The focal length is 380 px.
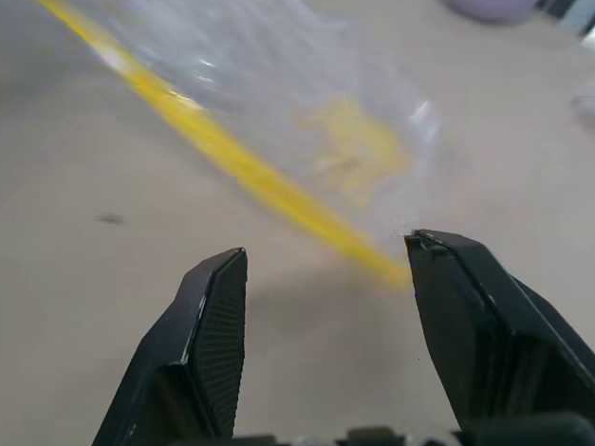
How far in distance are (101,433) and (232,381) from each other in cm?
2.7

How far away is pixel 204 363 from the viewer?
64 mm

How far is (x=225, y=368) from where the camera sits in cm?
7.4

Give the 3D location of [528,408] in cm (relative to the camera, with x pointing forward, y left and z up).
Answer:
(6.4, -4.0, -3.2)

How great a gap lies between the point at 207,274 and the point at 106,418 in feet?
0.102

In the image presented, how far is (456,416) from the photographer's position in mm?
72

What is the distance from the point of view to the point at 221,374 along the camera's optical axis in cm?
7.1

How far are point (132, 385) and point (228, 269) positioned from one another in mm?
31

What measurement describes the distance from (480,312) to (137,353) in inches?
2.33

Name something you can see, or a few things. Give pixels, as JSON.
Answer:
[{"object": "stiffer yellow zip strip", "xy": [232, 157]}]

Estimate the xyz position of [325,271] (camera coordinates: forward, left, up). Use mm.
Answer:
(170, -12, -22)

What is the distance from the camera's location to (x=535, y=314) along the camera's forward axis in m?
0.063

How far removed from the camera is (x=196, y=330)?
0.210 feet

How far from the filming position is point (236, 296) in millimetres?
89

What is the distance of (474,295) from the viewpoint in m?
0.066
